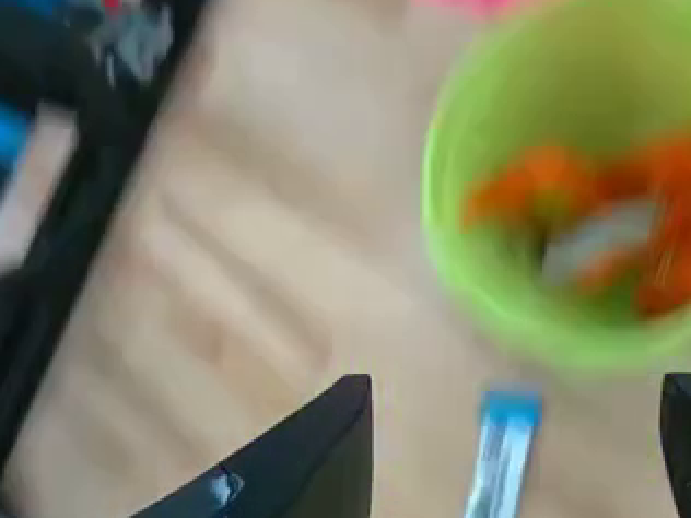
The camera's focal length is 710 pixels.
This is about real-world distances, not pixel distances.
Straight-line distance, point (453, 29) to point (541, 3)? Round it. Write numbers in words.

Seven inches

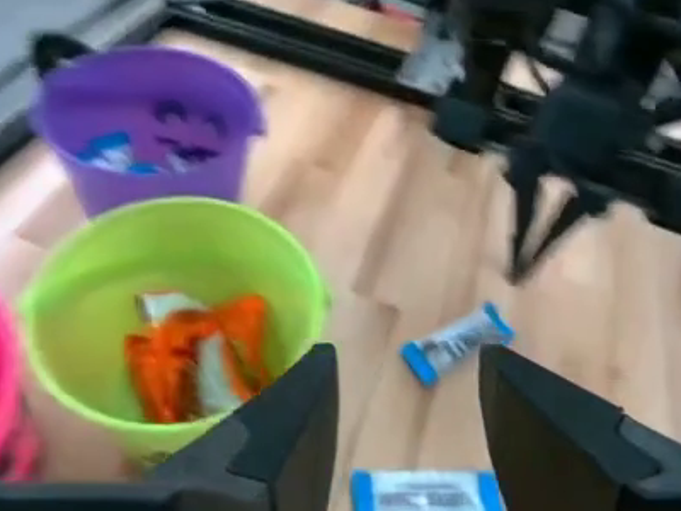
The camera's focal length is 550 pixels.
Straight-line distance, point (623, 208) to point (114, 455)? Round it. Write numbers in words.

Twenty-one inches

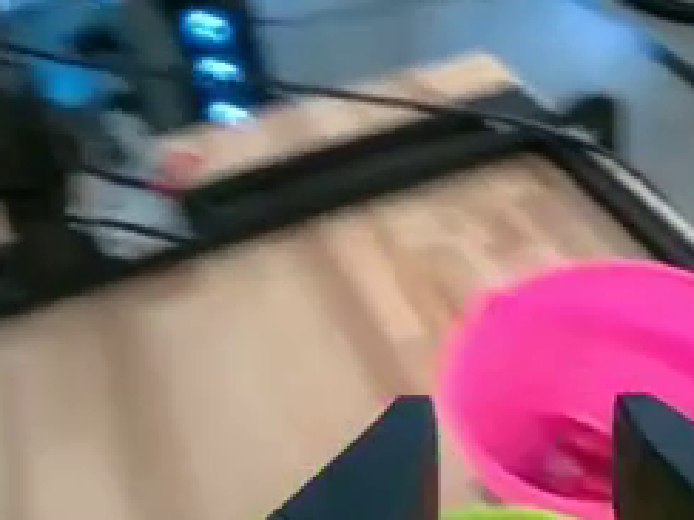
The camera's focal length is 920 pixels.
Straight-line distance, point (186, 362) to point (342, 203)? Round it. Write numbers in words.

Seven inches

